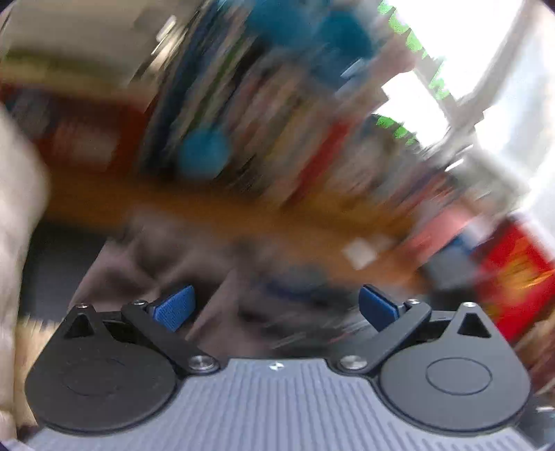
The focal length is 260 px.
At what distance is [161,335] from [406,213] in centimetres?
93.0

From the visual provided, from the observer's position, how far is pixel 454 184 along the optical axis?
809 millimetres

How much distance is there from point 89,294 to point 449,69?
1.10 m

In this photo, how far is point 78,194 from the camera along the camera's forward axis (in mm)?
251

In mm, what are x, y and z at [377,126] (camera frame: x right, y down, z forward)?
(262, -252, 612)

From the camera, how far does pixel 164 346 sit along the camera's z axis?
2.53 inches

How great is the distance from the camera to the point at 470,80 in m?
0.71

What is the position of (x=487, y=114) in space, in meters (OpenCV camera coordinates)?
(0.971, -0.498, 0.824)

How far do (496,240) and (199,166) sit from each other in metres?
0.66

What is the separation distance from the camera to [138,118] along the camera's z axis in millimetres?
299

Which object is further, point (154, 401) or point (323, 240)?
point (323, 240)

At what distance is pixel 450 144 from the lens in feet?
3.06

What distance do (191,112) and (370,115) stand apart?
438mm

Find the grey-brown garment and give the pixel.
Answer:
(167,257)

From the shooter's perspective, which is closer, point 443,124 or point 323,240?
point 323,240

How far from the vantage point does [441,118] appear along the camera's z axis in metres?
0.81

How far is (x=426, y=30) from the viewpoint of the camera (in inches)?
20.84

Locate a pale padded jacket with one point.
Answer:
[17,215]

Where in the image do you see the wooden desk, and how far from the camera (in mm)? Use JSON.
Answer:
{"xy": [215, 212], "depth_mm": 413}
